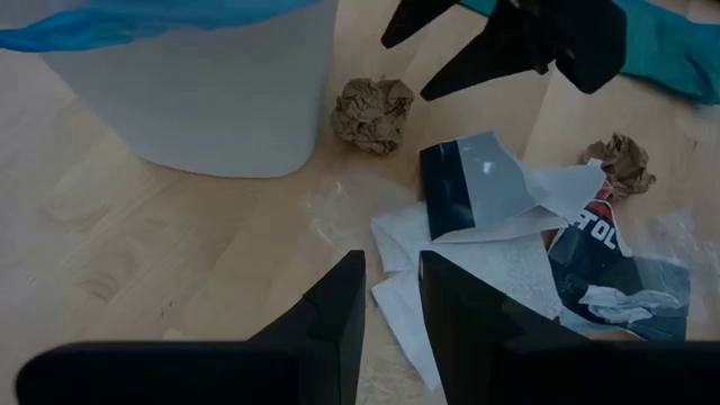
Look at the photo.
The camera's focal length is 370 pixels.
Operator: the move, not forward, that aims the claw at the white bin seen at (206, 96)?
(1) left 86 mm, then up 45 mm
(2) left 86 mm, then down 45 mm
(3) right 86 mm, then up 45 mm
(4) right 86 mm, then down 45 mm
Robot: (1) left 86 mm, then up 45 mm
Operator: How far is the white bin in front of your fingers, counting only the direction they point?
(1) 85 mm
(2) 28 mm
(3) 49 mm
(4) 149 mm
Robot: (1) 85 mm
